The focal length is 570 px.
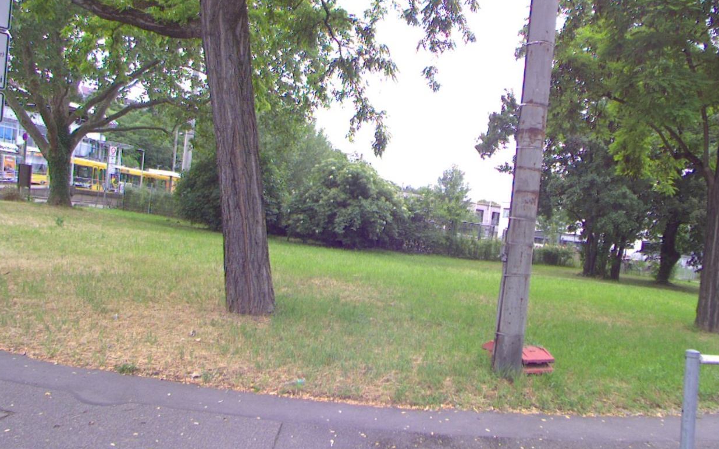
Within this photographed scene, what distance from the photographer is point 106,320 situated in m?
6.35

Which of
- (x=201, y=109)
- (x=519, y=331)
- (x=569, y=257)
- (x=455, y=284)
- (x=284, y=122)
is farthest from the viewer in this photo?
(x=569, y=257)

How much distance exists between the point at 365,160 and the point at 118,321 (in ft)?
61.1

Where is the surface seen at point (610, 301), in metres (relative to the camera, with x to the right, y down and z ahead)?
(6.27, 1.85, 13.93)

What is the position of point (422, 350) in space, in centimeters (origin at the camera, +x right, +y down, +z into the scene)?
(73, 141, 656)

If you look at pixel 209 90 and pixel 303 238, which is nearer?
pixel 209 90

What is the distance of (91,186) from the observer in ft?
157

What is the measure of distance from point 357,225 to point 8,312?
58.0ft

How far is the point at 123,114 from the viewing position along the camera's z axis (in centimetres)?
2523

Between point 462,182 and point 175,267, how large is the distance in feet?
203

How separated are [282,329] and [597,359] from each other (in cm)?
359

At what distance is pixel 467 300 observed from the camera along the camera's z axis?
1133 cm

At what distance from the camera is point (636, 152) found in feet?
41.7

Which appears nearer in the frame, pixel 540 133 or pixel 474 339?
pixel 540 133

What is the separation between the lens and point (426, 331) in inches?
309

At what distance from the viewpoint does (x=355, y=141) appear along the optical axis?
11.6 m

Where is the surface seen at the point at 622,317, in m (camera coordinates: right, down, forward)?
(5.47, 1.86, 11.58)

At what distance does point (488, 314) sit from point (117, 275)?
237 inches

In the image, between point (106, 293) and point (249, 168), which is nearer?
point (249, 168)

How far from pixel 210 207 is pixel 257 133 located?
20.0m

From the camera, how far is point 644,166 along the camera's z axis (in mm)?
13776

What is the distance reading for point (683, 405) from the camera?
5.53 metres

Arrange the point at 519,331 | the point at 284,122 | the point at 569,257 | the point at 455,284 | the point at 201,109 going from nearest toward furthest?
the point at 519,331 < the point at 455,284 < the point at 201,109 < the point at 284,122 < the point at 569,257
